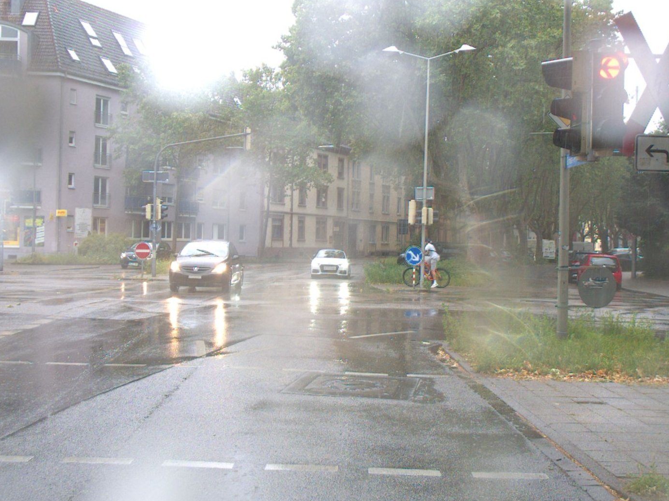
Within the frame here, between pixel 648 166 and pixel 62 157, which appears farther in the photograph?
pixel 62 157

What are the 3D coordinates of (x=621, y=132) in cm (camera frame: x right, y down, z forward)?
(249, -98, 683)

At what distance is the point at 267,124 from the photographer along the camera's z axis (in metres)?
63.4

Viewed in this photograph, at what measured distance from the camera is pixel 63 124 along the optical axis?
52.6m

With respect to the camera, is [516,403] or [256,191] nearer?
[516,403]

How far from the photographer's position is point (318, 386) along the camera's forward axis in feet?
26.7

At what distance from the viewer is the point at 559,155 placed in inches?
290

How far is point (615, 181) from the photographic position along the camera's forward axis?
7.20m

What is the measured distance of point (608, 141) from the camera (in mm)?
7085

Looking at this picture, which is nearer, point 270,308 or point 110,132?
point 270,308

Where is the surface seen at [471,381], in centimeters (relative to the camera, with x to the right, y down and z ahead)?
(153, 140, 880)

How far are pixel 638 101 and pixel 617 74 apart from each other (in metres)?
0.31

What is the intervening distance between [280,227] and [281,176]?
7.27 metres

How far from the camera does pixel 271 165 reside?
211 feet

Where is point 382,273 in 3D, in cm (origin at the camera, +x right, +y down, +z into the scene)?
(200, 91, 3258)

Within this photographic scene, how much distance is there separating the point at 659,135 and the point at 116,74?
54.5 meters

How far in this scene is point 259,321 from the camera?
45.9ft

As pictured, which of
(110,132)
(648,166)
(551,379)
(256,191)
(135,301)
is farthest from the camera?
(256,191)

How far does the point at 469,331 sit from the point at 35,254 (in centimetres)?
3877

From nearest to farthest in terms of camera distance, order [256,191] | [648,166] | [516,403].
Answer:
[648,166], [516,403], [256,191]

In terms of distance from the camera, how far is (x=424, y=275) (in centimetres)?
2987

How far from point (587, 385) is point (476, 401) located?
1.79 meters

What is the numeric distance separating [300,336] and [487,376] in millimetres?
3753
